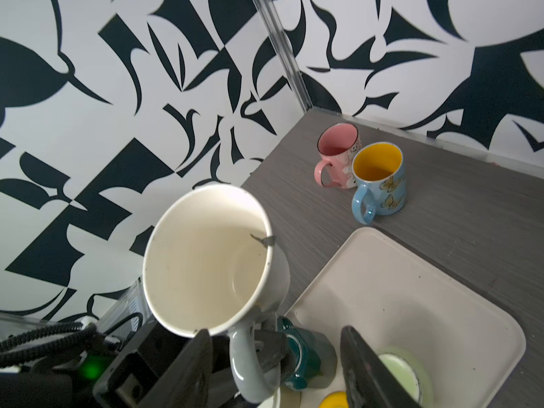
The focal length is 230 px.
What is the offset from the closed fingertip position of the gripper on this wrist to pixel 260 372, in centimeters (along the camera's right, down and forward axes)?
(-1.0, 4.1, 4.0)

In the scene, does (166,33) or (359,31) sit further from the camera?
(166,33)

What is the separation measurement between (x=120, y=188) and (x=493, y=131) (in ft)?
2.772

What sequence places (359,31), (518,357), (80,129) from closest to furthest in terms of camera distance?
(518,357), (359,31), (80,129)

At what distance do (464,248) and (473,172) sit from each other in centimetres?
14.8

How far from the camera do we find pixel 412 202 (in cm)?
44.9

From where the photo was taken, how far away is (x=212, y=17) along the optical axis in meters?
0.569

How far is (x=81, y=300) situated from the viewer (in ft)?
2.303

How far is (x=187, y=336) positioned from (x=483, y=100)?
21.50 inches

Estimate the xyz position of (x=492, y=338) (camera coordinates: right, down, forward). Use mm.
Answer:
(302, 171, 302)

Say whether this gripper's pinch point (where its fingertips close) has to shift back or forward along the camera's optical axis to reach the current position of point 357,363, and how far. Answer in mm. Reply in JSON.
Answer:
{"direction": "back", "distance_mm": 25}

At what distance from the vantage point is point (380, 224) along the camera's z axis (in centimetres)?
45.9

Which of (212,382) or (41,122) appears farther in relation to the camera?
(41,122)

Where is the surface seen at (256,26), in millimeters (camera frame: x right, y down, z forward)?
(-41, -454, 630)

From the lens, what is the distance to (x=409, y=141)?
52.1cm

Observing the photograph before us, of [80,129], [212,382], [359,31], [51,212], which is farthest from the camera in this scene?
[51,212]

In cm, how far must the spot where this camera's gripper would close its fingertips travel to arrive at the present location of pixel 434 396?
35.9

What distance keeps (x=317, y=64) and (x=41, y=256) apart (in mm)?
865

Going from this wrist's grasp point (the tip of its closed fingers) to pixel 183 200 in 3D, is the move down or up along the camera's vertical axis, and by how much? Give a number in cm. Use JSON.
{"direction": "up", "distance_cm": 5.4}

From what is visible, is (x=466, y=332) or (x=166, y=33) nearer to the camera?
(x=466, y=332)

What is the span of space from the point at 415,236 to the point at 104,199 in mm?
739

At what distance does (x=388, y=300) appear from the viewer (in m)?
0.386

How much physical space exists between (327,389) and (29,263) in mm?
743

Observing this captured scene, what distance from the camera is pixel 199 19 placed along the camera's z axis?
1.823 ft

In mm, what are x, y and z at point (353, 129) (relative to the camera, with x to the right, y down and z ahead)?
(169, -144, 470)

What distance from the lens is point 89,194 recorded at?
0.592m

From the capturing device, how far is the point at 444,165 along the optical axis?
45.3cm
